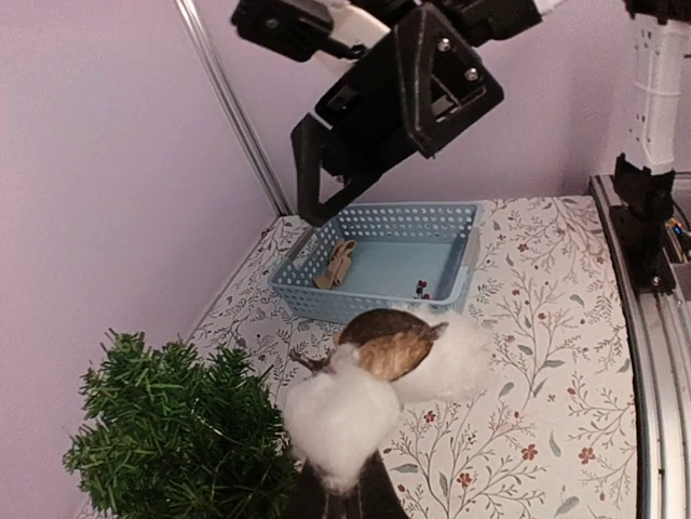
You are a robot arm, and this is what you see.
Input: How far is the point at column 82, row 104 from where the picture was taken in centimeters?
Output: 47.3 cm
Input: How far back from the lens is the point at column 382, row 80 in centimeters?
Output: 18.9 cm
Input: i need the depth for the point at column 129, row 247
(in centimeters)
Output: 56.8 cm
Input: Distance of the point at column 82, row 104 relative to the point at column 129, row 247 in centimeters?
Output: 26.2 cm
Input: Could you estimate how far the point at column 208, row 314 is from the camera in centimeters?
Output: 68.9 cm
Input: How far are the point at column 607, row 223 and the point at column 208, row 314 from each other in centimeters?
Output: 74.9 cm
